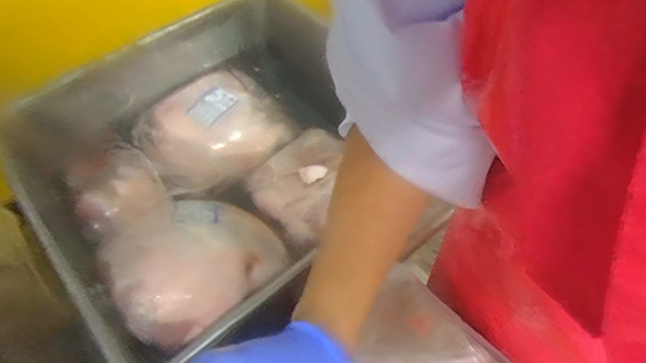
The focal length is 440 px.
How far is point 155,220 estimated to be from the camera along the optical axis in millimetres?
753

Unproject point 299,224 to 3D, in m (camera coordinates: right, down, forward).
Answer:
(-0.044, 0.081, 0.822)

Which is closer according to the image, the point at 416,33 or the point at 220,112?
the point at 416,33

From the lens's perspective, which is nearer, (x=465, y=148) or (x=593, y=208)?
(x=593, y=208)

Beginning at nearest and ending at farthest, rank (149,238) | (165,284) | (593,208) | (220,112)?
(593,208) → (165,284) → (149,238) → (220,112)

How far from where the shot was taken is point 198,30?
1036 millimetres

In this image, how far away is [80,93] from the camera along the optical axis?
1029mm

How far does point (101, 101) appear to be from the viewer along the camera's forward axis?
1.072 m

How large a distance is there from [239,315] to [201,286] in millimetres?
93

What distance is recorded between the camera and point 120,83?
42.25 inches

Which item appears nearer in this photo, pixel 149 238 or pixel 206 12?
pixel 149 238

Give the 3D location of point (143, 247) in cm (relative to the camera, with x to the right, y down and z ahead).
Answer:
(-26.6, 9.8, 65.8)

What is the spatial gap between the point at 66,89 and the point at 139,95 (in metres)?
0.158

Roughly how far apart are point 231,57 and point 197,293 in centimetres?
65.7

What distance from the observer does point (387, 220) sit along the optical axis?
0.323 metres

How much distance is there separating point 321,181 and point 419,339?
0.462 metres

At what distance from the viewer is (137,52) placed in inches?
41.13

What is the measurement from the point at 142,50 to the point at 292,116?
385 millimetres

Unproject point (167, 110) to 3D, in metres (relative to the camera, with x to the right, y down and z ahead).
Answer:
(-0.350, -0.160, 0.999)

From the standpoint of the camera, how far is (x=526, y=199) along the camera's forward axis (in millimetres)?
175

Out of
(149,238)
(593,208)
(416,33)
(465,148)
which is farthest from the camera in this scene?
(149,238)

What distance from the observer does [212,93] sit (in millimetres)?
980

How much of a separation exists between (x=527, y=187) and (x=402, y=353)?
0.324 m
